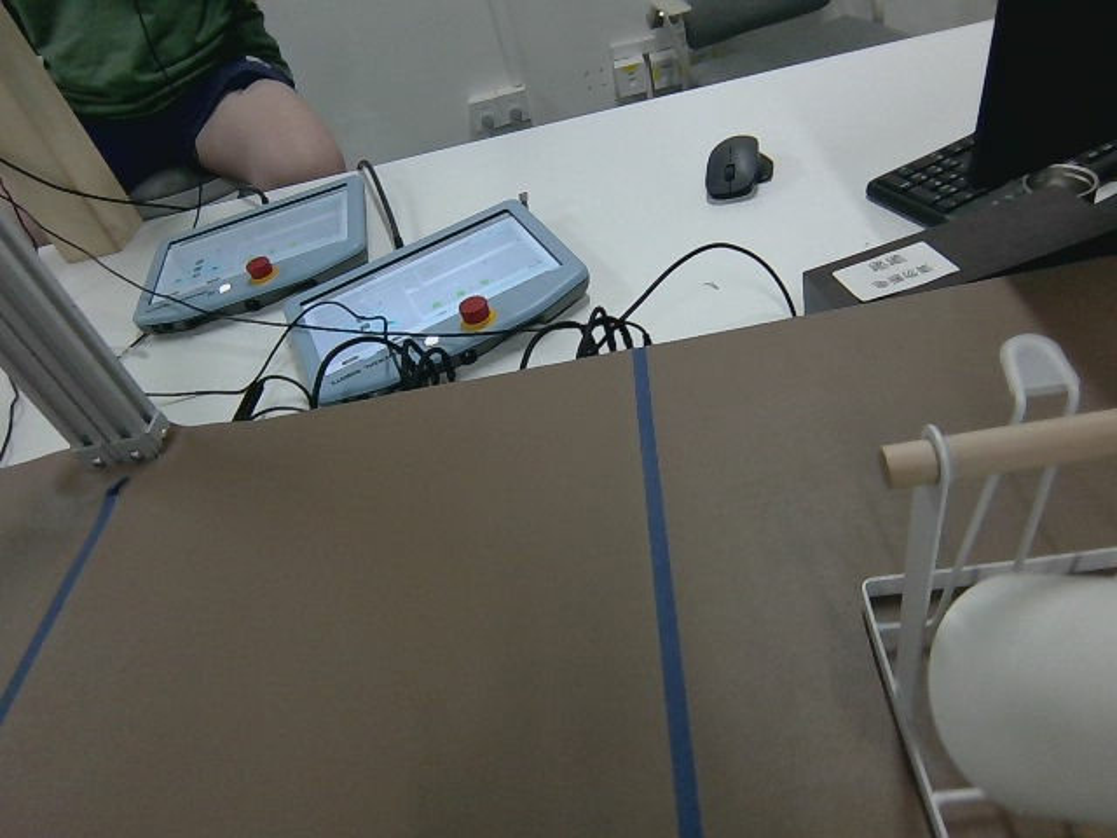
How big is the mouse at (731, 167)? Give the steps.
True span ~ 7.4 cm
Endpoints: (707, 167), (772, 167)
Span in the image = 772 - 707 = 65 px
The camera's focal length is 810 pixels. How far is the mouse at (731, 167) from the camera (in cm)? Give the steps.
Distance from the camera = focal length * true span / span in the image = 810 * 7.4 / 65 = 92.2 cm
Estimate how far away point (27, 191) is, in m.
1.141
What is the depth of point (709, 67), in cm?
202.7
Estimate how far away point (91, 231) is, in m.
1.194
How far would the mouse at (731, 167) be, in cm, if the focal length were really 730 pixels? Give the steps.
Distance from the camera = focal length * true span / span in the image = 730 * 7.4 / 65 = 83.1 cm
